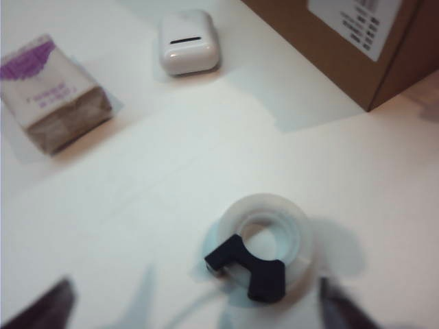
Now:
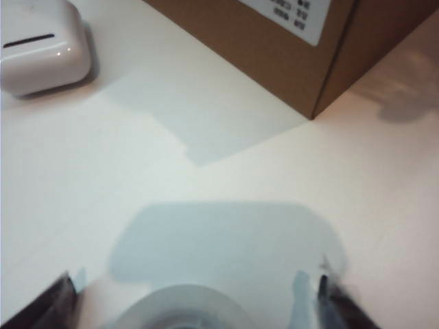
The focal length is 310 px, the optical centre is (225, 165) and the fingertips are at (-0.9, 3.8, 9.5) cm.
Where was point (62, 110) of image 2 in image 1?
[197, 86]
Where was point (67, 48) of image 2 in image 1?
[207, 46]
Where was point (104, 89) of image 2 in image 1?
[225, 75]
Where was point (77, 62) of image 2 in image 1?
[212, 56]
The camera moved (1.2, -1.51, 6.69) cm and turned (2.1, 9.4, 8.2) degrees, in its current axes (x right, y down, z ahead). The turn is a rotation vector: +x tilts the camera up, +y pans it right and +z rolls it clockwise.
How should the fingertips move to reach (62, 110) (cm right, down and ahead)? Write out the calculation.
In image 1: (197, 86)
Lens distortion: small
Corrected for the turn = (197, 86) rotated by (-2.1, -9.4, -8.2) degrees = (135, 104)
Parallax in x = 135 − 62 = 73 px
Pixels from centre = 135 − 225 = -90 px
Depth = (focal length × move right − pixels from centre × move ahead) ÷ parallax = (310 × 1.2 − (-90) × 6.69) ÷ 73 = (372 − (-602.1)) ÷ 73 = 974.1 ÷ 73 = 13.3 cm
Right of the camera = (x − centre x) × depth ÷ focal length = (62 − 225) × 13.3 ÷ 310 = -7.0 cm
Down from the camera = (y − centre y) × depth ÷ focal length = (110 − 165) × 13.3 ÷ 310 = -2.4 cm
Offset = (right, down, depth) − fingertips = (-7.0, -2.4, 13.3) − (-0.9, 3.8, 9.5) = (-6.1, -6.2, 3.8) cm
Between the fingers? no
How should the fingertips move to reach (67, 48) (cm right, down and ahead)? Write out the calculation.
In image 1: (207, 46)
Lens distortion: small
Corrected for the turn = (207, 46) rotated by (-2.1, -9.4, -8.2) degrees = (139, 63)
Parallax in x = 139 − 67 = 72 px
Pixels from centre = 139 − 225 = -86 px
Depth = (focal length × move right − pixels from centre × move ahead) ÷ parallax = (310 × 1.2 − (-86) × 6.69) ÷ 72 = (372 − (-575.34)) ÷ 72 = 947.34 ÷ 72 = 13.2 cm
Right of the camera = (x − centre x) × depth ÷ focal length = (67 − 225) × 13.2 ÷ 310 = -6.7 cm
Down from the camera = (y − centre y) × depth ÷ focal length = (48 − 165) × 13.2 ÷ 310 = -5.0 cm
Offset = (right, down, depth) − fingertips = (-6.7, -5.0, 13.2) − (-0.9, 3.8, 9.5) = (-5.8, -8.8, 3.7) cm
Between the fingers? no
